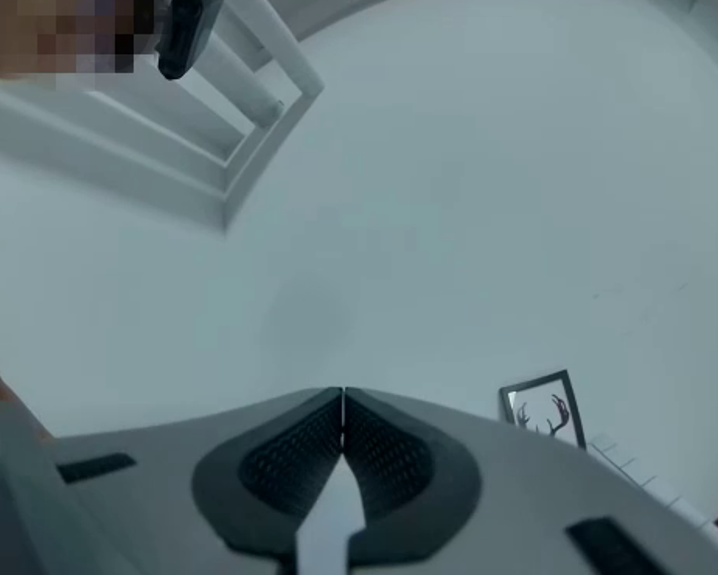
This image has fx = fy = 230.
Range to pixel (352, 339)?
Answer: 575 millimeters.
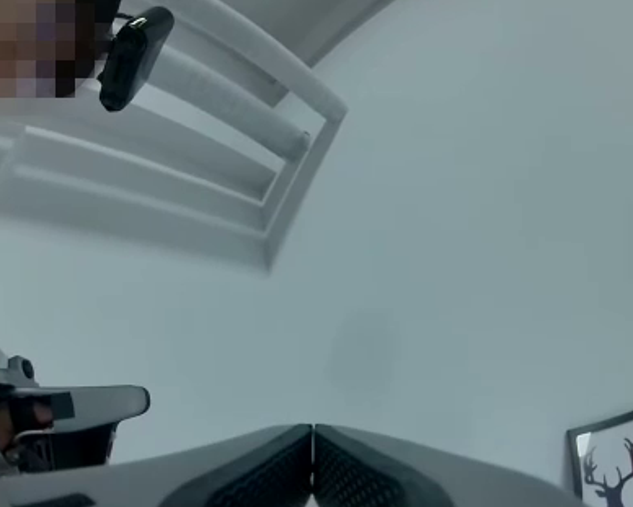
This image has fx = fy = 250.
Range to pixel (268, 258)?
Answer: 967 millimeters.
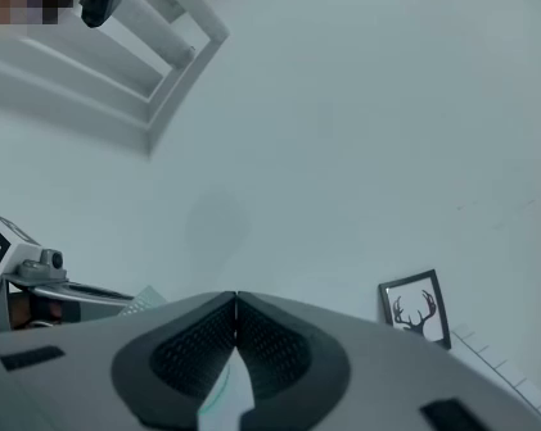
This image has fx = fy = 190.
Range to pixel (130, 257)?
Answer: 585 millimeters.
